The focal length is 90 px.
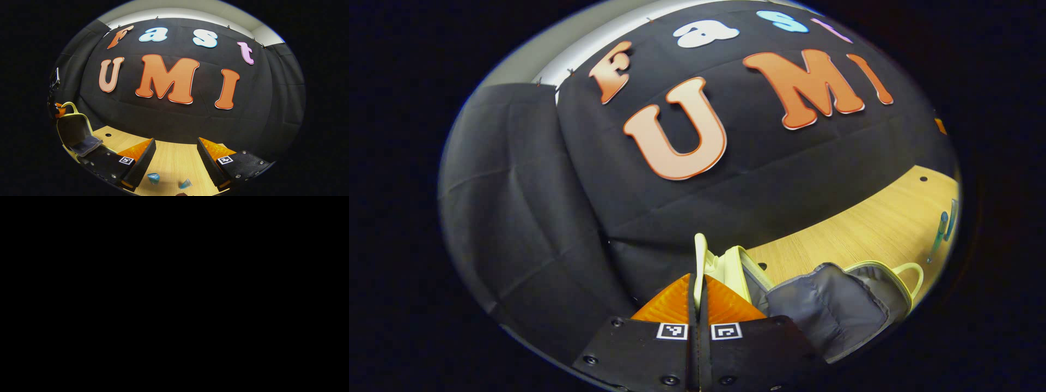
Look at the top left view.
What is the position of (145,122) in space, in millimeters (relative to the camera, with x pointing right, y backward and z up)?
(-216, -570, -180)

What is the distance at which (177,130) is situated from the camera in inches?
22.53

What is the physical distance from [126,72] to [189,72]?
420mm

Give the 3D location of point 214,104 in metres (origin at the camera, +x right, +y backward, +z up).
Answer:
(0.245, -0.518, -0.028)

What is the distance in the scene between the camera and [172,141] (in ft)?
2.012

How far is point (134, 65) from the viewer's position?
50.2 cm

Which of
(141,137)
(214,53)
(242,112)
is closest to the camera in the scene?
(214,53)

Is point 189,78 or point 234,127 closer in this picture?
point 189,78

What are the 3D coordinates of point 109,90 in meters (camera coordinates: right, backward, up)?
(-0.514, -0.527, 0.082)

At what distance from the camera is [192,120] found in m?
0.547

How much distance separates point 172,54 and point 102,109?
0.754 meters

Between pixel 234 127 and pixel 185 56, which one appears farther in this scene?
pixel 234 127

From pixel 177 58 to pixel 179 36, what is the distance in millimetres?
223

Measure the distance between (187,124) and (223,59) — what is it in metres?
0.567

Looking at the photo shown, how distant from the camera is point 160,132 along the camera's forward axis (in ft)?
1.924

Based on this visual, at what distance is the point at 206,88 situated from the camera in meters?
0.503

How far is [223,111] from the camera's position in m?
0.526

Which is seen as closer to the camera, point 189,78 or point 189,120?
point 189,78

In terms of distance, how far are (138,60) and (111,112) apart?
0.506 metres

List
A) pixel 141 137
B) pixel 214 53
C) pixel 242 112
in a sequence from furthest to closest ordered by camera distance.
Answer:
pixel 141 137 > pixel 242 112 > pixel 214 53

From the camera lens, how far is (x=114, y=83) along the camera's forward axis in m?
0.518

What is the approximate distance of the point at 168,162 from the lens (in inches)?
15.57

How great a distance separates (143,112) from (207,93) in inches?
16.93
